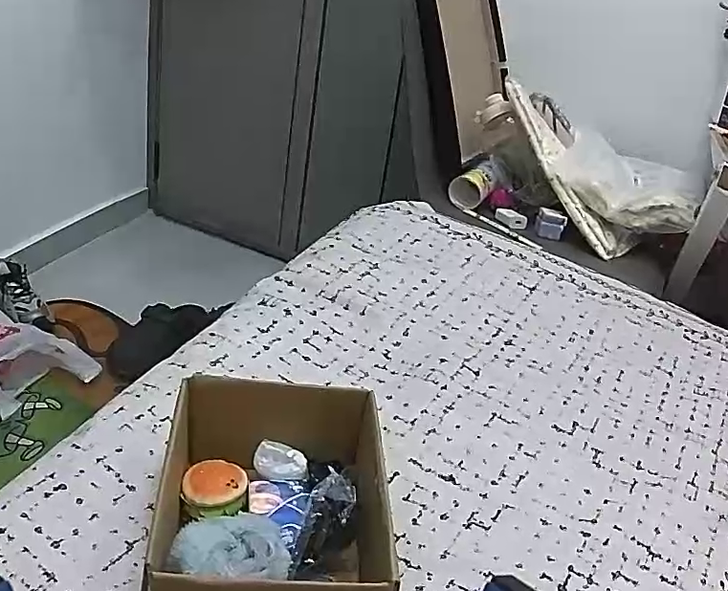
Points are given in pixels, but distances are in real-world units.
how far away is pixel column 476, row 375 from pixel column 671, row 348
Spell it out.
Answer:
Three hundred nine millimetres
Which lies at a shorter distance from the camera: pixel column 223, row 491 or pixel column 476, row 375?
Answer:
Pixel column 223, row 491
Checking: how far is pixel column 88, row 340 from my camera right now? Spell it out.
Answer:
One thousand four hundred forty-two millimetres
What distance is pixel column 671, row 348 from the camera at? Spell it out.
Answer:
Eight hundred seventy-four millimetres
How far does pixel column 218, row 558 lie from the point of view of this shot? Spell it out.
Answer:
Four hundred eighteen millimetres
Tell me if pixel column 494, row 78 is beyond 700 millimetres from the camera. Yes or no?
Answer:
Yes
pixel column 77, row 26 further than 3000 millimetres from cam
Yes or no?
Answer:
No
